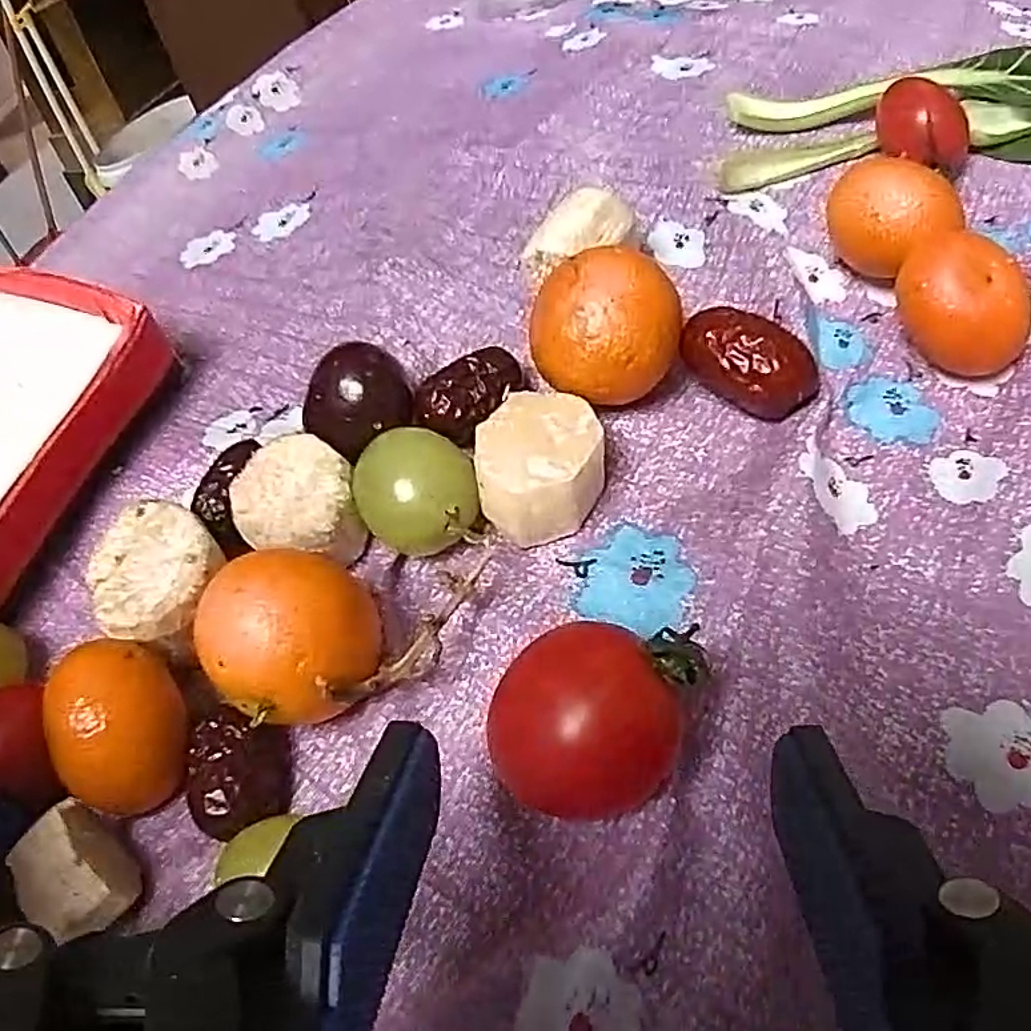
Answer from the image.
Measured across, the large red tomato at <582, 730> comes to 3.1 centimetres.
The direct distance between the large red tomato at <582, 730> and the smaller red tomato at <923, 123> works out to 20.2 centimetres.
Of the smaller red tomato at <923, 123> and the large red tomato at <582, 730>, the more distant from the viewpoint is the smaller red tomato.
